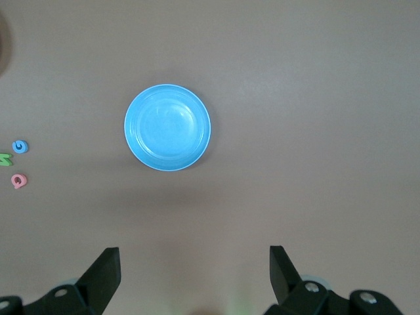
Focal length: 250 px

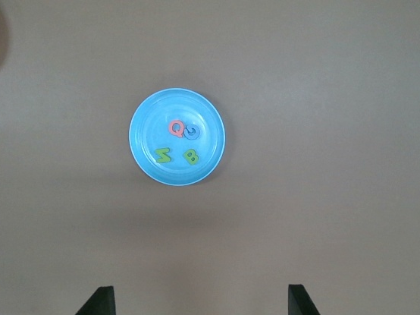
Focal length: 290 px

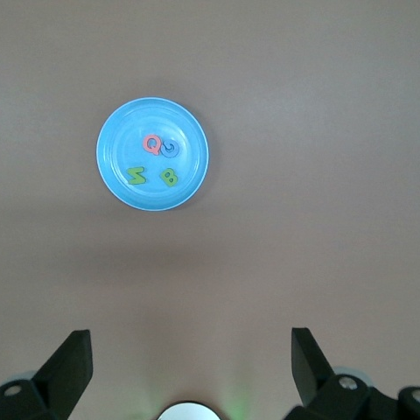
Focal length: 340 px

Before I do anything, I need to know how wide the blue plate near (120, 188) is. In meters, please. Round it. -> 0.20
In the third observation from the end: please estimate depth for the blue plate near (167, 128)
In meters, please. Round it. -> 0.60
